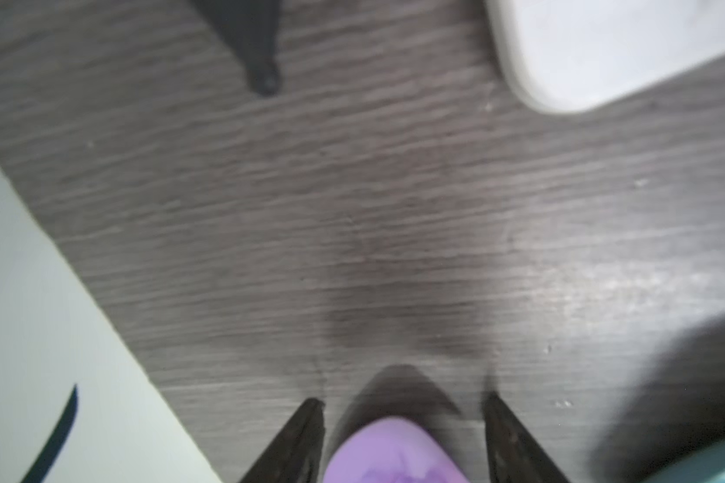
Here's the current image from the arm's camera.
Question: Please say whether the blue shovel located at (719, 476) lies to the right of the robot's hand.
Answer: yes

